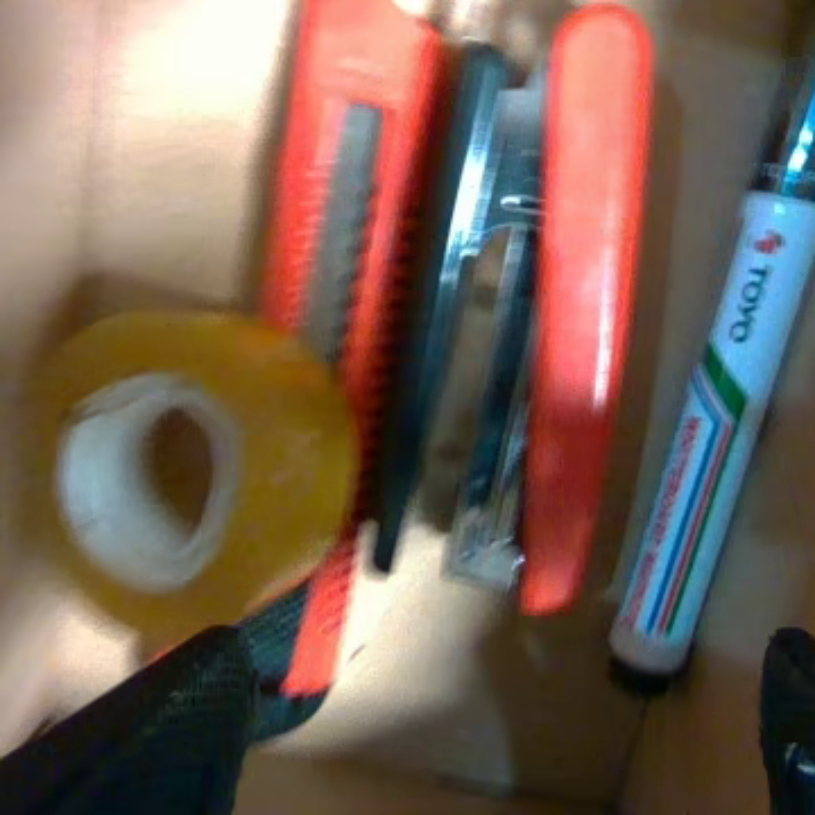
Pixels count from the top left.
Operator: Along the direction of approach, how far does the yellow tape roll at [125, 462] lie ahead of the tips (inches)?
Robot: 1.4
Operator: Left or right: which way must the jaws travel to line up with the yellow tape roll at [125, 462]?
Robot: left
